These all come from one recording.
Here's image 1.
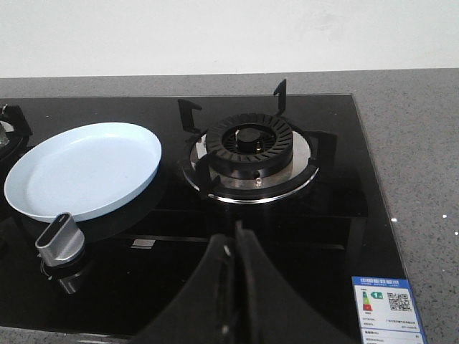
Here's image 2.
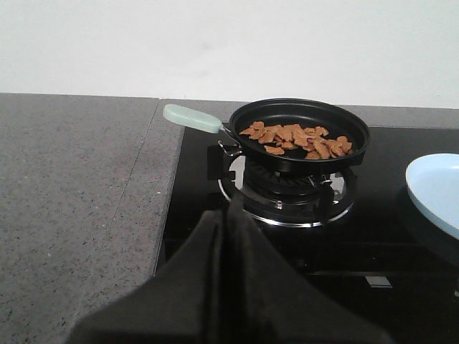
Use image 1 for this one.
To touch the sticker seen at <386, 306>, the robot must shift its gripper 12 cm to the right, 13 cm down and 12 cm forward.
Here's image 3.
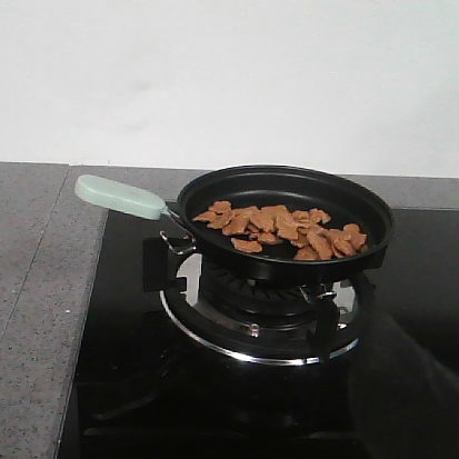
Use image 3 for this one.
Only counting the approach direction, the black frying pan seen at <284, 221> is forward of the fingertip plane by 31 cm.
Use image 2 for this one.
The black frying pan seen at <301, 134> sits 33 cm from the gripper's fingertips.
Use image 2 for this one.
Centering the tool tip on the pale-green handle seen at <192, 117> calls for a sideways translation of 4 cm to the left.
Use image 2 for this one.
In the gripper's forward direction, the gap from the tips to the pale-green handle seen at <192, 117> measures 27 cm.
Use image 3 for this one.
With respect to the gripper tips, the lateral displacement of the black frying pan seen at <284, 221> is 9 cm to the right.
